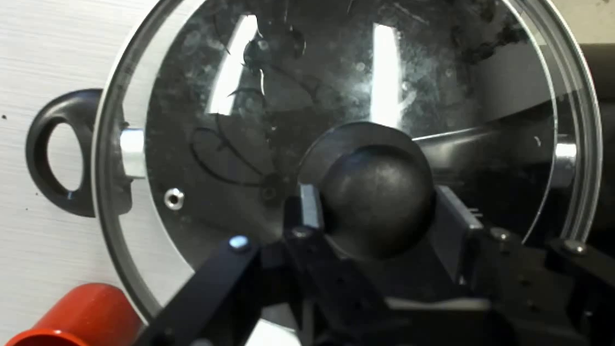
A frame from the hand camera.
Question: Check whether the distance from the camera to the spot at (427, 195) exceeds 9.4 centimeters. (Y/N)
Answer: Y

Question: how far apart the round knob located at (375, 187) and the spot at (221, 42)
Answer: 10.3 centimeters

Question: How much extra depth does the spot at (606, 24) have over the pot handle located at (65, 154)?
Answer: 86.9 centimeters

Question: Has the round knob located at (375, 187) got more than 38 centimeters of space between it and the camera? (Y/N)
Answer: N

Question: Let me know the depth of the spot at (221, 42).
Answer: 19.2 centimeters

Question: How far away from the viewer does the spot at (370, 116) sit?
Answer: 20.2 centimeters

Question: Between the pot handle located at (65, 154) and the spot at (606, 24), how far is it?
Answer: 147.5 centimeters

